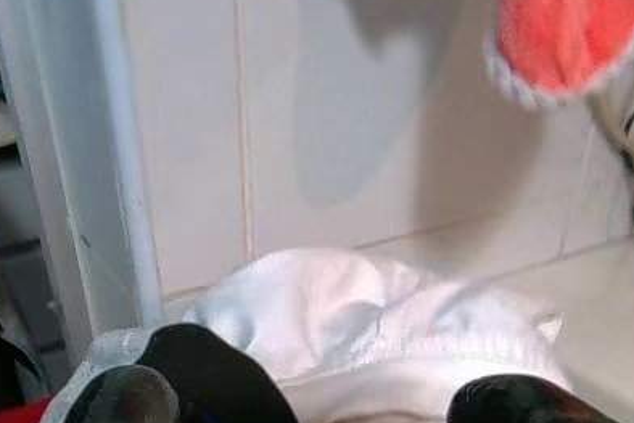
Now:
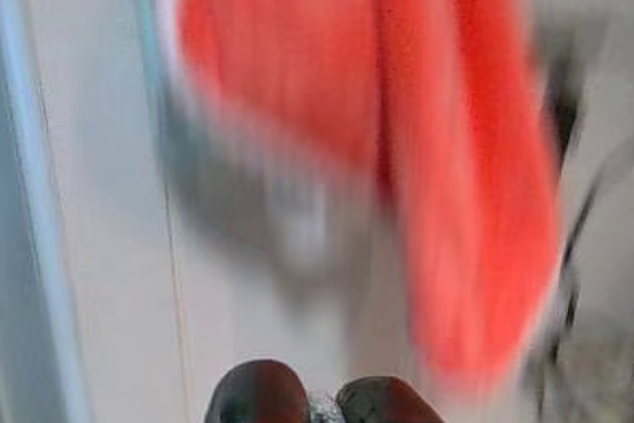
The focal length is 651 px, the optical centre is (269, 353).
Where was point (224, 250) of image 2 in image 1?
out of view
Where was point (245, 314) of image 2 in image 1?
[317, 48]
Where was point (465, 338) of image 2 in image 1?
[563, 41]
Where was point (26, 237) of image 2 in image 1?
out of view
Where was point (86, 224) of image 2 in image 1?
out of view
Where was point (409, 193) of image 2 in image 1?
out of view
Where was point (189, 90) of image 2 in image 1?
out of view
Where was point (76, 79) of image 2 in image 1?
out of view
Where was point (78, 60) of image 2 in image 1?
out of view
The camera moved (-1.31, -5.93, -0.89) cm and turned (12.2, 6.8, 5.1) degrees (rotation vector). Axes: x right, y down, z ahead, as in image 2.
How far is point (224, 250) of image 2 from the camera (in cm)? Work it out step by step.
Match in image 1: out of view, so can't triangulate
Depth ≈ 34.1 cm
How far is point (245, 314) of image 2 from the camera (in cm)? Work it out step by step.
Match in image 1: (317, 48)
Lens distortion: small
Corrected for the turn = (317, 48) rotated by (-12.2, -6.8, -5.1) degrees = (219, 204)
Shift in y = 204 - 314 = -110 px
Pixels from centre = 204 - 353 = -149 px
Depth = (focal length × move down - pixels from centre × move ahead) / shift = (651 × (-5.93) - (-149) × (-0.89)) / (-110) = (-3860.43 - 132.61) / (-110) = -3993.04 / (-110) = 36.3 cm
